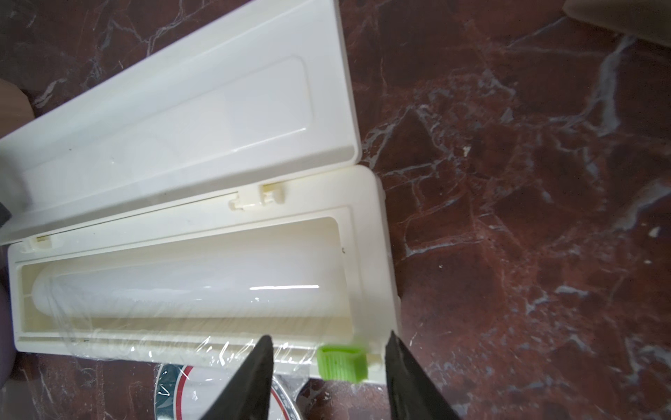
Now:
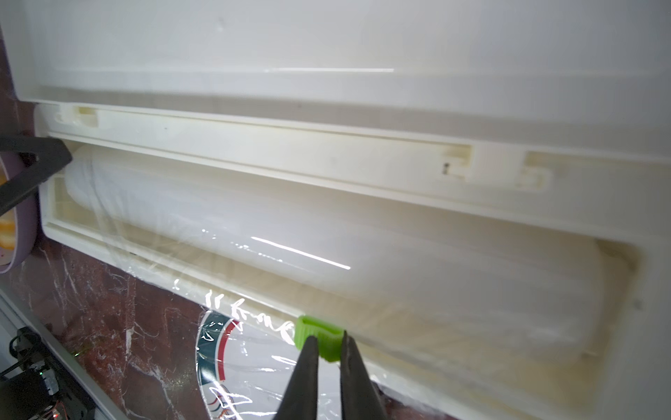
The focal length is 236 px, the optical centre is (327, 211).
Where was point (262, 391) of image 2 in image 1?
out of view
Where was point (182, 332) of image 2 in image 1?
[146, 404]
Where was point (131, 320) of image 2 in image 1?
[102, 411]
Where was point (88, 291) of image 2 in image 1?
[63, 395]
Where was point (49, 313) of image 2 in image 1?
out of view
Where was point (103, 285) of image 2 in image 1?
[75, 384]
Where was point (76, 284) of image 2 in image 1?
[52, 393]
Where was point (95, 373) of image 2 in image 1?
out of view
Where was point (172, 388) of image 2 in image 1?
out of view
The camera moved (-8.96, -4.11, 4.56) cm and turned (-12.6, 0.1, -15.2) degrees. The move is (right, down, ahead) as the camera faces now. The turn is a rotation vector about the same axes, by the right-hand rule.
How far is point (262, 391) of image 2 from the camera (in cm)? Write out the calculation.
Match in image 1: out of view, so can't triangulate
Depth by eye ≈ 21.2 cm
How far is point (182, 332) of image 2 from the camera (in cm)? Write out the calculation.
Match in image 1: (146, 404)
Lens distortion: small, but non-square pixels can throw off triangulation
Depth by eye ≈ 25.8 cm
